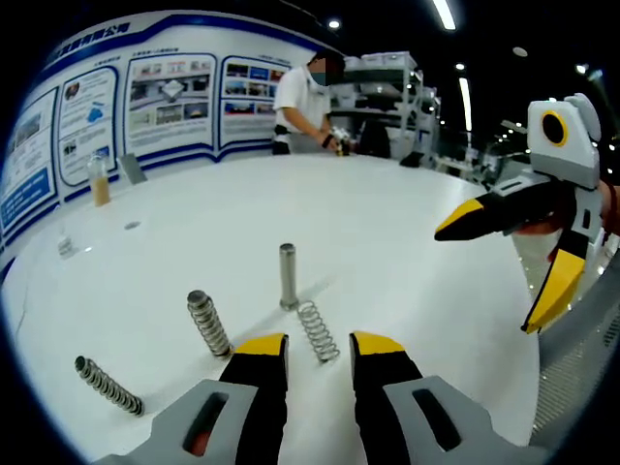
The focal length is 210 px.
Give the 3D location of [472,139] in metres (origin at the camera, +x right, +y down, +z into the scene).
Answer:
(3.381, -2.119, 3.079)

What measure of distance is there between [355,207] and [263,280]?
260 millimetres

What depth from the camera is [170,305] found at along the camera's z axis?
0.489ft

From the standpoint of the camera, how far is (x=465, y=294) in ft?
0.590

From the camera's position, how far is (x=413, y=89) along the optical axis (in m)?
2.338

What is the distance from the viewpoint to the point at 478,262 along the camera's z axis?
0.781 feet

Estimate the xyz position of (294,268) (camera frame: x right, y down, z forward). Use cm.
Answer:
(-1.5, 2.3, 15.0)

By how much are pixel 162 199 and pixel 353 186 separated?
525 millimetres

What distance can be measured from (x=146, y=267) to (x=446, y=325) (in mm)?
332

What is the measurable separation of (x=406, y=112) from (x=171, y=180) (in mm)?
2063

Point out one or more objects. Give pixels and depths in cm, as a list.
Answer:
- person (305, 97): 116.2 cm
- bare pin (287, 276): 15.0 cm
- spring (317, 331): 14.1 cm

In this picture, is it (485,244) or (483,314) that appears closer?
(483,314)

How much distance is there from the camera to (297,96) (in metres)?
1.122

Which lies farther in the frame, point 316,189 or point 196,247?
point 316,189

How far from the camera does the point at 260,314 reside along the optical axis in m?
0.158

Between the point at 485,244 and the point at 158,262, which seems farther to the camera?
the point at 485,244

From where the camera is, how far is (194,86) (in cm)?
133.9

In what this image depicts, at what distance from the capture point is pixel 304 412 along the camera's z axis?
89 mm
